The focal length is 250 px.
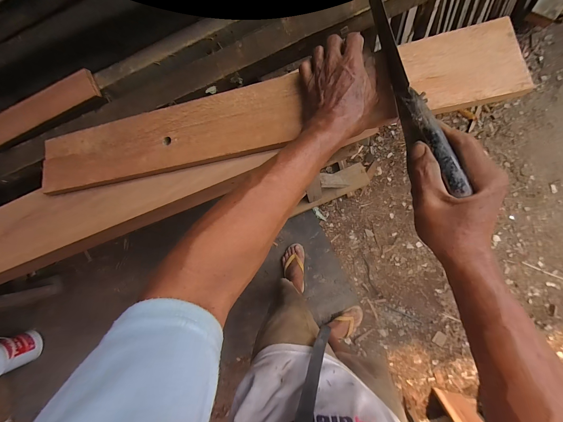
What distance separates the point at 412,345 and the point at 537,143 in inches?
41.10

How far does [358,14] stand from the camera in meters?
0.39

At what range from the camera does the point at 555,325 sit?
98.9 centimetres

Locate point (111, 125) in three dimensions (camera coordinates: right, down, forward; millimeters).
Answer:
(-278, -139, 402)

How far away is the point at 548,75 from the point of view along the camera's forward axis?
1.10 metres

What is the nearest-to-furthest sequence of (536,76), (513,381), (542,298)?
(513,381) → (542,298) → (536,76)

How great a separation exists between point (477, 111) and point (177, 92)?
1.31 m

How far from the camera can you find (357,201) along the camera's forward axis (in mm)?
1177

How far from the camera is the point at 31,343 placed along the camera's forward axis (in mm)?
1197

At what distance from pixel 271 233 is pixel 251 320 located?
47.28 inches

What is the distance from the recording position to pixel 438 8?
1.00m

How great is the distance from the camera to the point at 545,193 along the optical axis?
1058 mm

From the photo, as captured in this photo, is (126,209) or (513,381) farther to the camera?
(126,209)

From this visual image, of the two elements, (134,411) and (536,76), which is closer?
(134,411)

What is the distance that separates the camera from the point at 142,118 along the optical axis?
0.40 metres

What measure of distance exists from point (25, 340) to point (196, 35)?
5.203 feet

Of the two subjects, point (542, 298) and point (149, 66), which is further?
point (542, 298)

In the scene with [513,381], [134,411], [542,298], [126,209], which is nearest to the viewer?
[134,411]

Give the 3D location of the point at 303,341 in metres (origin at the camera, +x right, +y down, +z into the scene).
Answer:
(0.047, 0.282, 0.529)

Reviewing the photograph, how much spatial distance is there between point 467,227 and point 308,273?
3.205 feet

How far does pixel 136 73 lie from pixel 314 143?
0.39m

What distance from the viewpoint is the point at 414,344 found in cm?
106.3

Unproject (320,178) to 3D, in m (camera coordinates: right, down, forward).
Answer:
(0.153, -0.126, 0.951)
